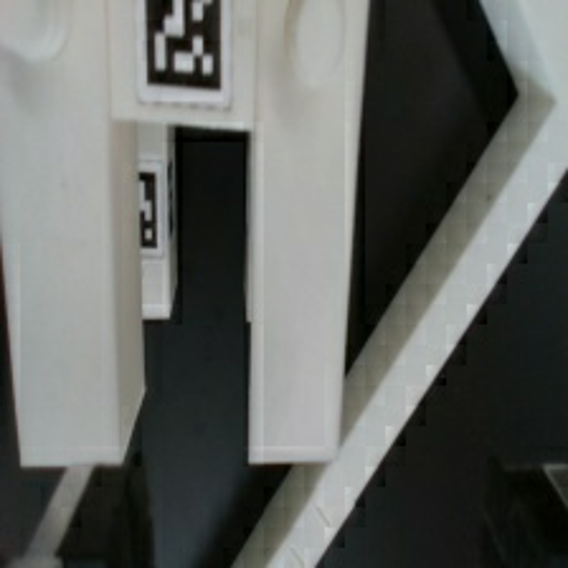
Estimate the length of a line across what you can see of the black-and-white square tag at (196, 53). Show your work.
Real span: about 2.4 cm
Edge pixels: (138, 53), (229, 53)
Span in pixels = 229 - 138 = 91 px
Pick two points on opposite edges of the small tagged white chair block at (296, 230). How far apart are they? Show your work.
Real span: about 3.0 cm
Edge pixels: (252, 228), (350, 234)
Span in pixels = sqrt((350 - 252)^2 + (234 - 228)^2) = 98 px
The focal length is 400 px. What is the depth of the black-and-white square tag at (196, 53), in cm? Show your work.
Distance = focal length * real span / span in pixels = 400 * 2.4 / 91 = 10.5 cm
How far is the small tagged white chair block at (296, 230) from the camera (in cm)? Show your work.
Distance = focal length * real span / span in pixels = 400 * 3.0 / 98 = 12.2 cm
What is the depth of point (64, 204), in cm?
11.2
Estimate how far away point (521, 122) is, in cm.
21.0
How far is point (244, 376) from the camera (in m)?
0.234
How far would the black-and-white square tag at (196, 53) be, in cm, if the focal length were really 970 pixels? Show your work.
Distance = focal length * real span / span in pixels = 970 * 2.4 / 91 = 25.6 cm
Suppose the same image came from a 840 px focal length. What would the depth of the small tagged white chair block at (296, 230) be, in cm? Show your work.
Distance = focal length * real span / span in pixels = 840 * 3.0 / 98 = 25.7 cm
